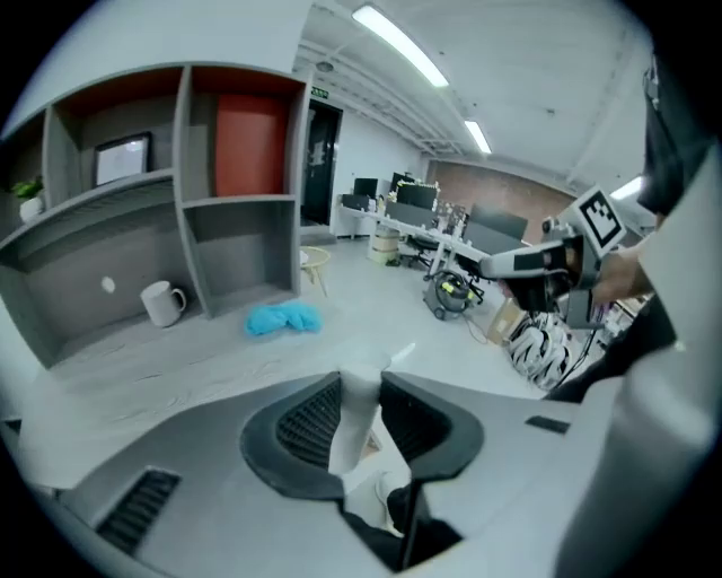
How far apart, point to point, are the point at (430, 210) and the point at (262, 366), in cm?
228.5
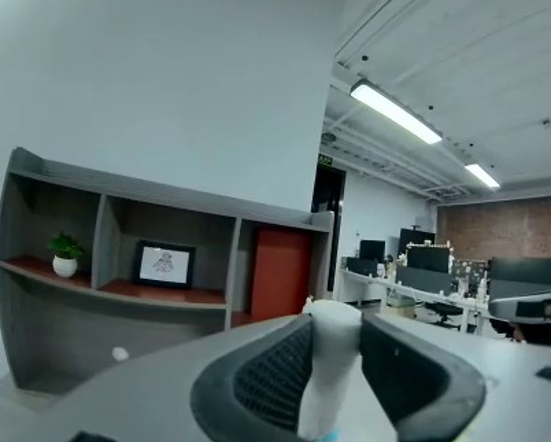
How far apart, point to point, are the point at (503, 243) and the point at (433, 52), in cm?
425.0
